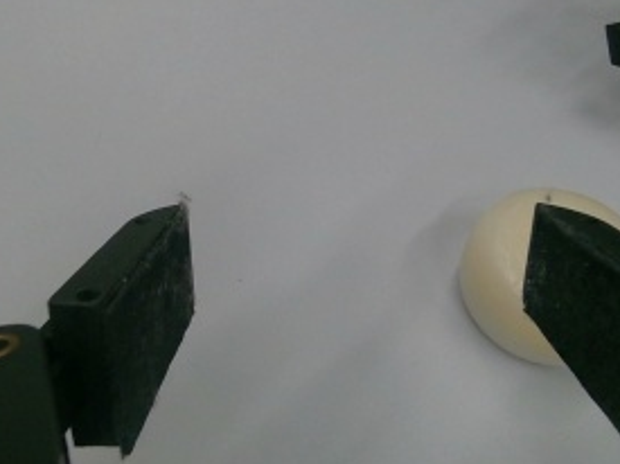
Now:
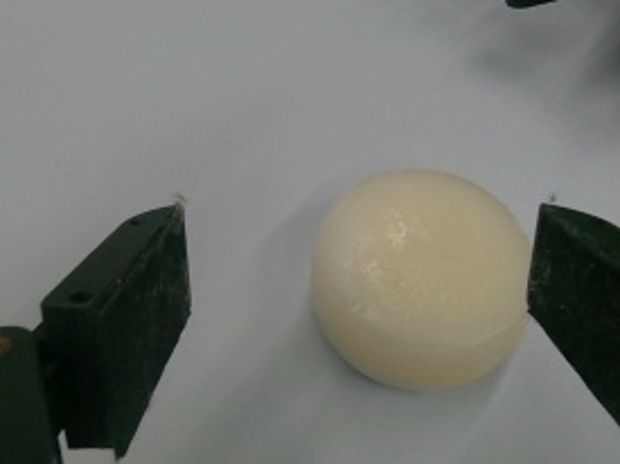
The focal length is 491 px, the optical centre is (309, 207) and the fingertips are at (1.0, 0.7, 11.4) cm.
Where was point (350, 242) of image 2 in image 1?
[500, 246]
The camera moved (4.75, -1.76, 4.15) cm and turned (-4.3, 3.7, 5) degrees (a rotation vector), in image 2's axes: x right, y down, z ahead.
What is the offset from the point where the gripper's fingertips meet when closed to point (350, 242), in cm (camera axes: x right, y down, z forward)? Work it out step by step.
In image 1: (500, 246)
Lens distortion: small
With the camera's turn undone = (500, 246) rotated by (4.3, -3.7, -5) degrees = (465, 194)
Disparity in x = 465 − 350 = 115 px
Pixels from centre = 465 − 309 = 156 px
Depth = (focal length × move right − pixels from centre × move ahead) / disparity = (491 × 4.75 − 156 × 4.15) / 115 = (2332.25 − 647.4) / 115 = 1684.85 / 115 = 14.7 cm
Right of the camera = (x − centre x) × depth / focal length = (350 − 309) × 14.7 / 491 = 1.2 cm
Down from the camera = (y − centre y) × depth / focal length = (242 − 207) × 14.7 / 491 = 1.0 cm
From the fingertips = (right, down, depth) − fingertips = (1.2, 1.0, 14.7) − (1.0, 0.7, 11.4) = (0.2, 0.3, 3.3) cm
Between the fingers? no
